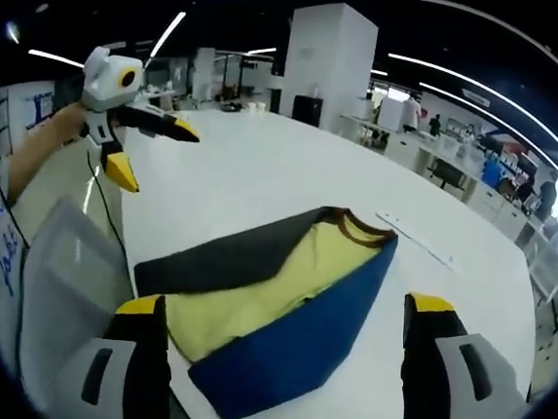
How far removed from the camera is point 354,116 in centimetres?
242.5

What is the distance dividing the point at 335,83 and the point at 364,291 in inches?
116.02

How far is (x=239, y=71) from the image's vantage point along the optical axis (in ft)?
19.016

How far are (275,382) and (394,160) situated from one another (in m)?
2.479

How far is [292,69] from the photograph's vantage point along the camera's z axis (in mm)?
2803

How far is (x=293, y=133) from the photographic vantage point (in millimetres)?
1103

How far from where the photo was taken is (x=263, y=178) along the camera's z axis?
1.985ft

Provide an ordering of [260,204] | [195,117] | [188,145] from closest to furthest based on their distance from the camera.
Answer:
[260,204], [188,145], [195,117]

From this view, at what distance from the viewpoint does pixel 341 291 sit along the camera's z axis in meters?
0.286

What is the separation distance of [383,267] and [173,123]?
41.7 cm

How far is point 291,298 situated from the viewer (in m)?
0.286

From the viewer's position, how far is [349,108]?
283.2 centimetres

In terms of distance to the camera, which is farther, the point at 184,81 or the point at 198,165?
the point at 184,81

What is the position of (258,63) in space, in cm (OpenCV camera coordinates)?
(-73.2, -491.9, 570.0)

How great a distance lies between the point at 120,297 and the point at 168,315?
104mm

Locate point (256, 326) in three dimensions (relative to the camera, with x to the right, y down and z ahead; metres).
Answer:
(-0.029, 0.149, 0.232)

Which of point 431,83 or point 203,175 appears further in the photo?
point 431,83

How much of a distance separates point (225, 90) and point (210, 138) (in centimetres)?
644.8

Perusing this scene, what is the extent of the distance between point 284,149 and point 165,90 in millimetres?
5668

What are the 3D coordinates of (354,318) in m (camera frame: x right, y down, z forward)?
(0.107, 0.155, 0.251)

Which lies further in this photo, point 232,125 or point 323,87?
point 323,87

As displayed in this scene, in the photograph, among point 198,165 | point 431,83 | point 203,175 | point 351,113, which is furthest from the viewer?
point 431,83

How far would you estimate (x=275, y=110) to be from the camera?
11.443 ft
